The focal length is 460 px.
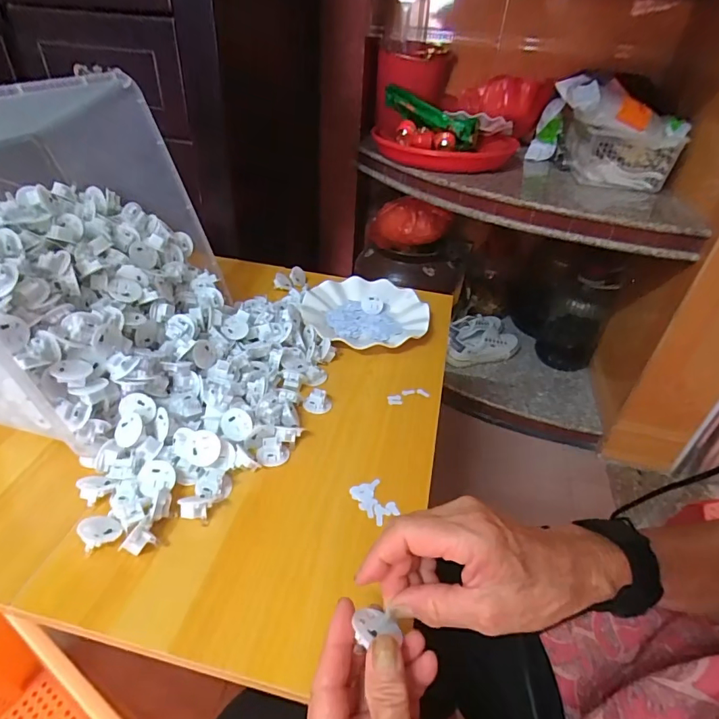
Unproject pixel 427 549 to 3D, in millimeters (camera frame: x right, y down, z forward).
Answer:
(39, 110, 265)

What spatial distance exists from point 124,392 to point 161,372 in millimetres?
45

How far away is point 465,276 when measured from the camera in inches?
58.93

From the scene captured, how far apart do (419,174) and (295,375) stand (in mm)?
700

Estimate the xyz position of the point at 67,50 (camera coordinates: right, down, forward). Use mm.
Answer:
(-482, -510, 756)

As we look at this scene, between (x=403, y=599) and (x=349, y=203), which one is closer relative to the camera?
(x=403, y=599)

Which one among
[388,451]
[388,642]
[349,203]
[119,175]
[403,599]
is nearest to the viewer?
[388,642]

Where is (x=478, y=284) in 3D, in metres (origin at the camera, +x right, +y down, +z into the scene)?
(0.383, -0.240, 1.472)

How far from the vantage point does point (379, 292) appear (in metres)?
0.725

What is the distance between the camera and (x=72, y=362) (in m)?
0.428

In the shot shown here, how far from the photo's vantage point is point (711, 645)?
0.351 metres

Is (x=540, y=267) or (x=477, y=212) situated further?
(x=540, y=267)

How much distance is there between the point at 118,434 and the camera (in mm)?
439

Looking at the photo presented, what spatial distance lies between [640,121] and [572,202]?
0.670 ft

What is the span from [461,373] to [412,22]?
0.940 metres

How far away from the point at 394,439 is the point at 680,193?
89.6 centimetres

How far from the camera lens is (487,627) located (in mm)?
258

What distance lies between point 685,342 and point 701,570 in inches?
31.24

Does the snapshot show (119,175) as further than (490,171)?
No

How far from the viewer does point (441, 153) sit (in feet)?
3.245

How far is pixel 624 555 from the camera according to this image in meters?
0.278

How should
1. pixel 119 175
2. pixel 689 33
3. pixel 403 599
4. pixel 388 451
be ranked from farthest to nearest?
pixel 689 33 > pixel 119 175 > pixel 388 451 > pixel 403 599

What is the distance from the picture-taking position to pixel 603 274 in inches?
49.07
